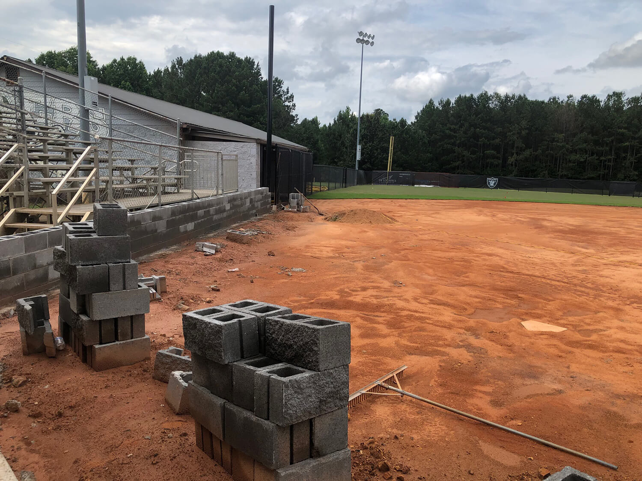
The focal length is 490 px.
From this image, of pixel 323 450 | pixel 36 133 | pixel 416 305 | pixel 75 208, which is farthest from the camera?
pixel 36 133

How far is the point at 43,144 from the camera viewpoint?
13.1 m

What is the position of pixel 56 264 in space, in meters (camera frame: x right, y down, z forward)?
(-3.24, 0.29, 5.98)

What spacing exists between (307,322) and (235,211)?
1528 cm

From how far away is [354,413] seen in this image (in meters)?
4.82

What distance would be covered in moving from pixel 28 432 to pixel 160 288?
4.32 m

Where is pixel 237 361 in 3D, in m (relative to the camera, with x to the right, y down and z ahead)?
(-0.61, 0.88, 3.53)

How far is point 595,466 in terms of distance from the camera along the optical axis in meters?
4.09

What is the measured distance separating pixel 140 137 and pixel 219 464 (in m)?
21.0

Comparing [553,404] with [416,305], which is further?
[416,305]

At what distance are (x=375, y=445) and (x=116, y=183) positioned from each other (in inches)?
530

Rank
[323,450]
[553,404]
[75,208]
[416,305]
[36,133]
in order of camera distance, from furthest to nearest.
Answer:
1. [36,133]
2. [75,208]
3. [416,305]
4. [553,404]
5. [323,450]

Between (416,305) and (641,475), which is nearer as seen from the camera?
(641,475)

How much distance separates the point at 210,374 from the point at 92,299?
2.28 metres

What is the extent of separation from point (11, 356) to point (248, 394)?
3.75 m

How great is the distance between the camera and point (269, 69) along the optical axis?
2295 centimetres

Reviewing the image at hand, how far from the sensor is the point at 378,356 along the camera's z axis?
20.6ft

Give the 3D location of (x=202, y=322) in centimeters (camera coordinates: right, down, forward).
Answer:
(-89, 61, 364)

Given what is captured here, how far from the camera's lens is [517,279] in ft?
36.3

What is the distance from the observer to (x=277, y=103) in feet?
244

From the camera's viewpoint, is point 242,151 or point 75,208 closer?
point 75,208

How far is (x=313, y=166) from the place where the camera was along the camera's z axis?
36.0m

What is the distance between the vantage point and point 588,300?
9469 mm
